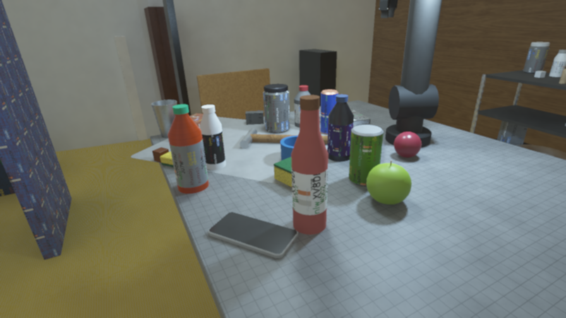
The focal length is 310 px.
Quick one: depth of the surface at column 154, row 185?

2.424 metres.

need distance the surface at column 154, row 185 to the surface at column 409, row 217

2.218 metres.

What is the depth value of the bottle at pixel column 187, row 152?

0.645 metres.

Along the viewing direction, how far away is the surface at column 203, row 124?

0.750 metres.

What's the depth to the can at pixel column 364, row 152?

0.652 metres.

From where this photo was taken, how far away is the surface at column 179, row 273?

1.556 metres.

